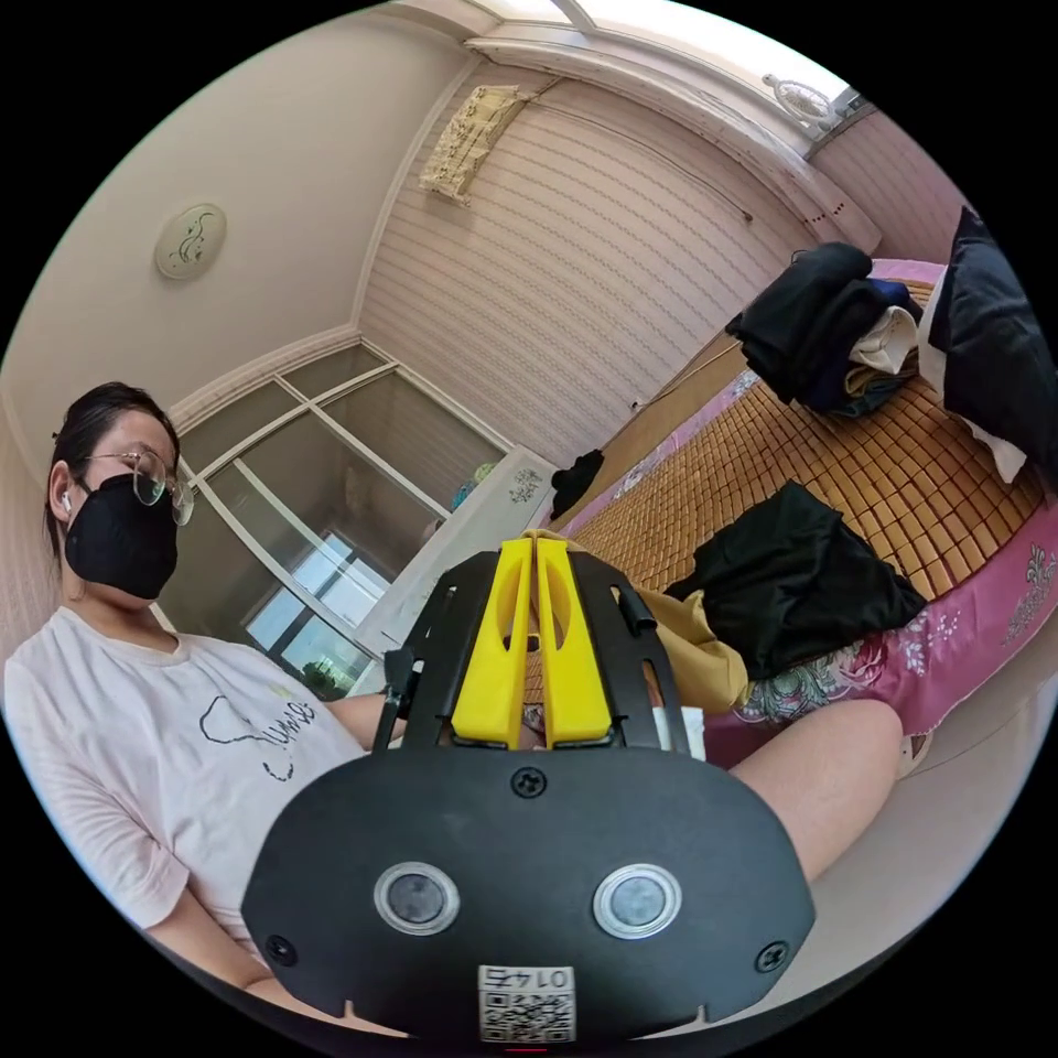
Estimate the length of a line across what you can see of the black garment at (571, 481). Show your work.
True span ≈ 40.6 cm
Edge pixels: (554, 498), (601, 452)
Apparent span = √((601 - 554)² + (498 - 452)²) = 66 px
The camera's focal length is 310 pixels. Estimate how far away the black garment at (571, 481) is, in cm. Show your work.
Depth = focal length × true span / apparent span = 310 × 40.6 / 66 = 190.7 cm
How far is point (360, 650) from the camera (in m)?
1.287
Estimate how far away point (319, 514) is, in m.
1.501
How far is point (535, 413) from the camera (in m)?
2.098
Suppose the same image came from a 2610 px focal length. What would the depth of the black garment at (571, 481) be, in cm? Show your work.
Depth = focal length × true span / apparent span = 2610 × 40.6 / 66 = 1605.5 cm
